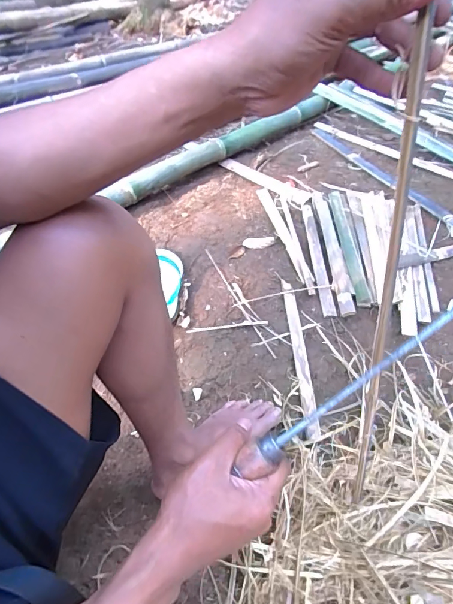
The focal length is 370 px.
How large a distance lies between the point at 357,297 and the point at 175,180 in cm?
63.4

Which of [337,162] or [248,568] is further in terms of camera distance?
[337,162]

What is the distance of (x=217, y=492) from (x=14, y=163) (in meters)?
0.280

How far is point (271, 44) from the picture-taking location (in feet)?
0.650

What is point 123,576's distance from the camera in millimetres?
257

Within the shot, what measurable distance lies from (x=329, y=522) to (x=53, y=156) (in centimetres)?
58.5

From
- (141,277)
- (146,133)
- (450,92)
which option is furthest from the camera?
(450,92)

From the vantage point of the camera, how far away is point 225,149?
119.7cm

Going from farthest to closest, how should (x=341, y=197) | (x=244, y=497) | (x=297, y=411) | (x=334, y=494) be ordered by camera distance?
(x=341, y=197)
(x=297, y=411)
(x=334, y=494)
(x=244, y=497)

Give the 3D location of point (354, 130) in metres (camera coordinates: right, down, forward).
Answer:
(0.496, -0.664, 1.412)

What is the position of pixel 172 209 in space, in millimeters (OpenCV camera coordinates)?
(-158, -274, 1105)

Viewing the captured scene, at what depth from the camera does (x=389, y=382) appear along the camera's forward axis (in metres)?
0.715

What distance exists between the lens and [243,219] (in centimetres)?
106.7

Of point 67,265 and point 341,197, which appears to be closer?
point 67,265

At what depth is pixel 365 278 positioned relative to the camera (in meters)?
0.861

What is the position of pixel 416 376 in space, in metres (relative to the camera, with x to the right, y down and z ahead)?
(0.390, 0.152, 0.744)

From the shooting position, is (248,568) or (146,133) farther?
(248,568)

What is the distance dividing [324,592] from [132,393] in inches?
14.82

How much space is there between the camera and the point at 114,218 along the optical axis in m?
0.321

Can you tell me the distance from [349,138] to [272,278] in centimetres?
78.7

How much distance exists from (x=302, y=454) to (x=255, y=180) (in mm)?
871

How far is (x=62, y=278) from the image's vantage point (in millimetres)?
312

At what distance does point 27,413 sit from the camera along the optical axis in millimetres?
334
